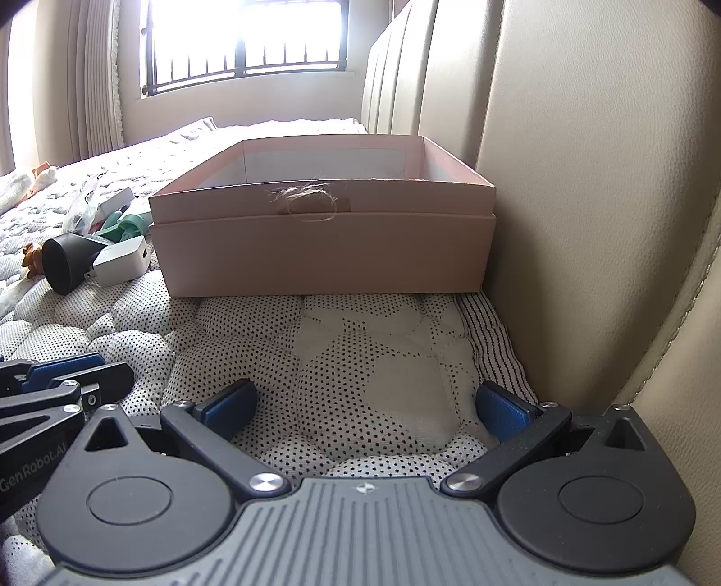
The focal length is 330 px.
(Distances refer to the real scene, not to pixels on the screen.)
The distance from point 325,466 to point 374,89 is 92.6 cm.
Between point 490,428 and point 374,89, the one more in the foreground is point 490,428.
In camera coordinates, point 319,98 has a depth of 183.2 cm.
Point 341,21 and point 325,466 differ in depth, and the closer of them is point 325,466.
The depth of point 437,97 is 29.7 cm.
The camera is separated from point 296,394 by 14.3 cm.
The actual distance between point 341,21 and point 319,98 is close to 56.5 cm.
